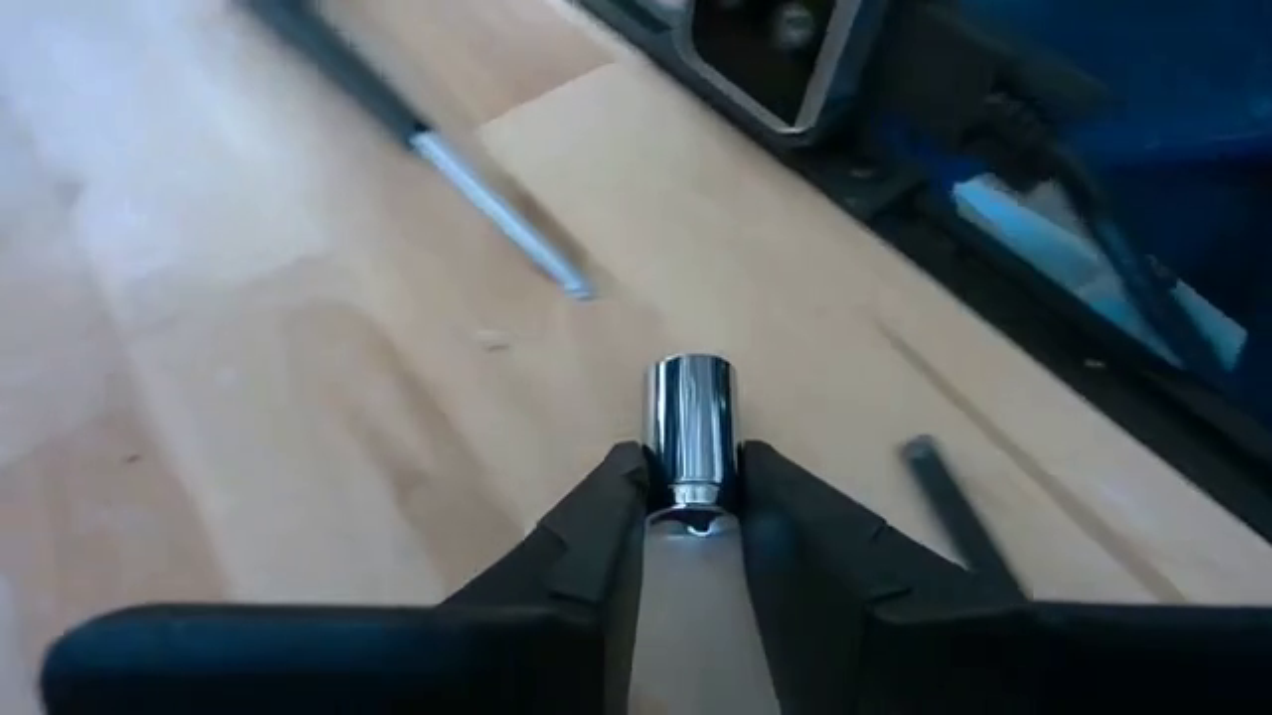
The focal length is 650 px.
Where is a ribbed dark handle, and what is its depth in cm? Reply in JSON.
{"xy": [342, 58], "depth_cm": 13.4}
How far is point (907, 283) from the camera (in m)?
0.110
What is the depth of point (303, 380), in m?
0.102
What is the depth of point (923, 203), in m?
0.118
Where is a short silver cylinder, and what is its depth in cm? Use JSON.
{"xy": [690, 390], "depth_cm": 9.2}
